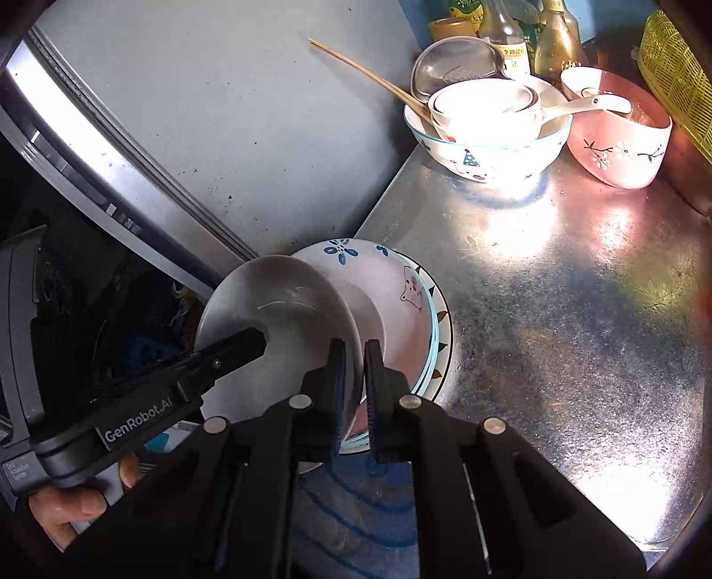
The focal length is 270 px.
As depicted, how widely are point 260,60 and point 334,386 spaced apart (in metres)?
0.31

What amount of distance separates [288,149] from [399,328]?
226 mm

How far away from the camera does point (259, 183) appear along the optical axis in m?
0.27

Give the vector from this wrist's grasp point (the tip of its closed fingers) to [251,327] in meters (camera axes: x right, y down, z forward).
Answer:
(-0.063, -0.009, 0.031)

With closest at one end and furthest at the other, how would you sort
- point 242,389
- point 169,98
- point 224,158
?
point 242,389 < point 169,98 < point 224,158

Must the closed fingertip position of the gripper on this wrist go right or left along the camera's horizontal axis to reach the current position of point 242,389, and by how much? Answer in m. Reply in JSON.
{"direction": "left", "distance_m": 0.064}

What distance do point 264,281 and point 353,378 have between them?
0.259 feet

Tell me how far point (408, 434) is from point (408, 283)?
0.16 metres

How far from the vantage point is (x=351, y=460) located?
211mm

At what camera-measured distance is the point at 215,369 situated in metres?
0.12

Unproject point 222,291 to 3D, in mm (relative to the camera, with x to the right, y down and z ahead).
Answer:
(-78, 6, 153)

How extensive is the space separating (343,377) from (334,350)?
1.4cm

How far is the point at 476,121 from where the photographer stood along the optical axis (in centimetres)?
20.3

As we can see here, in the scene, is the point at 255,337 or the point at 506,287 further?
the point at 506,287

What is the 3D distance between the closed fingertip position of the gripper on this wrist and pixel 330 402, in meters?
0.05

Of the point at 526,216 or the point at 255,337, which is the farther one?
the point at 526,216

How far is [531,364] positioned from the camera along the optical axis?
181 millimetres

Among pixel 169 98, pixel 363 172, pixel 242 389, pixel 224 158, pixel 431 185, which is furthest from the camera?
pixel 363 172

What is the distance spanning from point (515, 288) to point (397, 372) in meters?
0.18

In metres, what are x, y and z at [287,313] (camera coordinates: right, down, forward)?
(-0.038, 0.018, 0.158)

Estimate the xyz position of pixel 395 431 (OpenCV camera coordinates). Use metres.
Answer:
(0.013, 0.042, 0.069)

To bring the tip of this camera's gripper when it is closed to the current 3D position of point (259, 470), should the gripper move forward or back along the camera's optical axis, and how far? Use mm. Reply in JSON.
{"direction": "back", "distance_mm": 80}

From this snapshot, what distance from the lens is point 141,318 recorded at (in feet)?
4.98

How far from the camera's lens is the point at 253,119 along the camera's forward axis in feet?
0.77

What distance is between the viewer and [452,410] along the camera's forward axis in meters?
0.19

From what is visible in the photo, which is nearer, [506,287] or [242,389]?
[242,389]

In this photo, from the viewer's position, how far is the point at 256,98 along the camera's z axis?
0.740 feet
